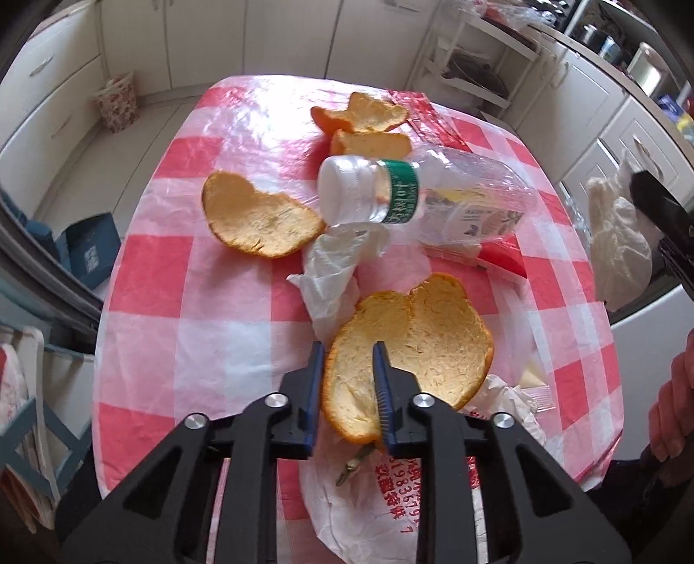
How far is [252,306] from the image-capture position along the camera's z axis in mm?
145

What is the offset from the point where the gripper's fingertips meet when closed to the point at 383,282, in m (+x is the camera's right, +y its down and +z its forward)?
(0.025, -0.035, 0.041)

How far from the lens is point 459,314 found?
128 mm

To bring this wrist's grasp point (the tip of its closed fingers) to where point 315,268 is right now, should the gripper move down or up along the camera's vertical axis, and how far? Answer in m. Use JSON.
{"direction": "up", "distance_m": 0.042}

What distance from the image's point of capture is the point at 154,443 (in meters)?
0.097

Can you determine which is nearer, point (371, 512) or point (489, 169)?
point (371, 512)

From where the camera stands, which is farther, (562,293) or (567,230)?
(567,230)

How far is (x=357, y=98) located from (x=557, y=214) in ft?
0.980

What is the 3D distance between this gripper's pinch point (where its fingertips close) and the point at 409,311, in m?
0.038

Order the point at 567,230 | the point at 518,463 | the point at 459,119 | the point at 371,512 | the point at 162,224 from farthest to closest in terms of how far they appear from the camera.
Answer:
1. the point at 459,119
2. the point at 567,230
3. the point at 162,224
4. the point at 371,512
5. the point at 518,463

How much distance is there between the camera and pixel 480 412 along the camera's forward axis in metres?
0.132

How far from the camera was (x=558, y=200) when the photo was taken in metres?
0.294

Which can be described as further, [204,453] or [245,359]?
[245,359]

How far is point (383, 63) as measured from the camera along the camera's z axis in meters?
0.859

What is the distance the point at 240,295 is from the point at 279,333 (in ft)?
0.105

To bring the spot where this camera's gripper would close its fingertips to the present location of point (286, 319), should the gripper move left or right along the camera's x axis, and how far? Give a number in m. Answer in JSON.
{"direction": "left", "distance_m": 0.033}

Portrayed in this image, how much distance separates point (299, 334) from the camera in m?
0.145

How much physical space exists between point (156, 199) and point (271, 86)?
0.206 meters

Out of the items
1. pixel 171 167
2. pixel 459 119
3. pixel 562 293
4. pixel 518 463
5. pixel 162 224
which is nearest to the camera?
pixel 518 463

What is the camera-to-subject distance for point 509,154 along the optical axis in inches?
12.12

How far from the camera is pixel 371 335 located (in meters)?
0.125

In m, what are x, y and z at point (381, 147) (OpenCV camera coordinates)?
(0.029, -0.107, 0.192)

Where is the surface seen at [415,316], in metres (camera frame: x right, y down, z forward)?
(0.035, 0.017, 0.131)

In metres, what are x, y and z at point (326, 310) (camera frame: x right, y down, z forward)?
(-0.009, 0.013, 0.126)

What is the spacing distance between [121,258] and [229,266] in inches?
3.31

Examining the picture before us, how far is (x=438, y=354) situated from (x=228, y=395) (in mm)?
107

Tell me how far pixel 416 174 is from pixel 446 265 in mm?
78
